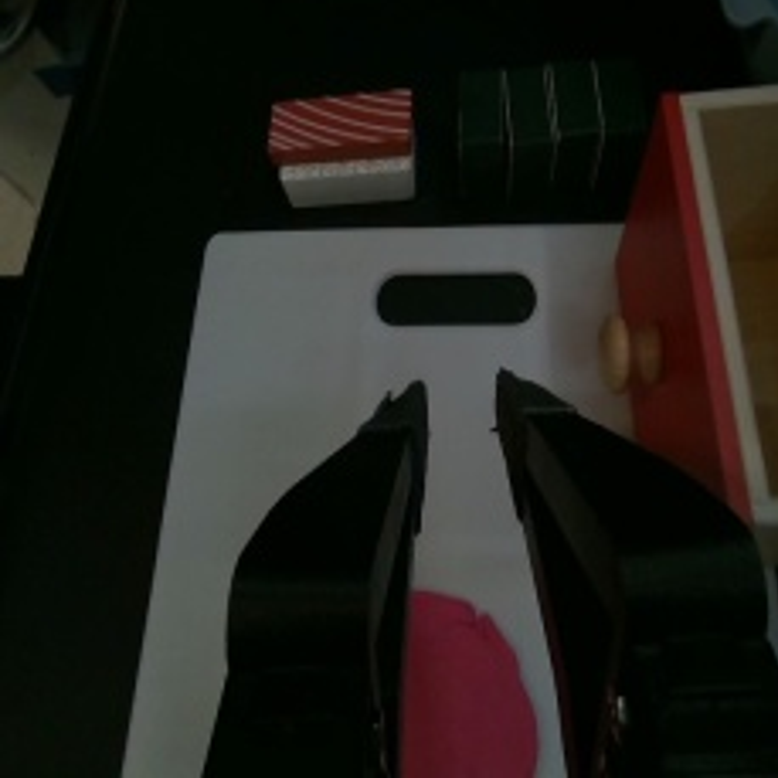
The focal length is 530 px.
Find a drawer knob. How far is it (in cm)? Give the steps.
Location: (630, 358)
Endpoints: (599, 355), (660, 355)
Size in the image = 660 - 599 = 61 px
Physical size ≈ 2.3 cm
Depth = focal length * physical size / size in the image = 530 * 2.3 / 61 = 20.0 cm
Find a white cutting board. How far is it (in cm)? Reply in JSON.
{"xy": [290, 355], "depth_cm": 28.6}
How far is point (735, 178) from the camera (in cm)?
22.9
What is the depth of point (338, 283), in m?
0.297
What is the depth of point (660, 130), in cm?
20.9
